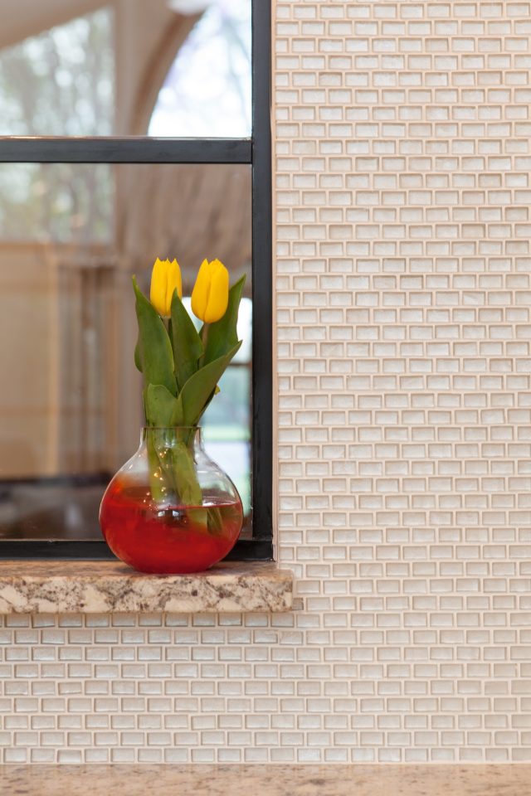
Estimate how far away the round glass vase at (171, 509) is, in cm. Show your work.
Opposite edges: (171, 428), (171, 574)
Actual size ≈ 13.8 cm
Apparent size = 574 - 428 = 146 px
Focal length ≈ 1890 px
Distance = focal length × actual size / apparent size = 1890 × 13.8 / 146 = 178.6 cm
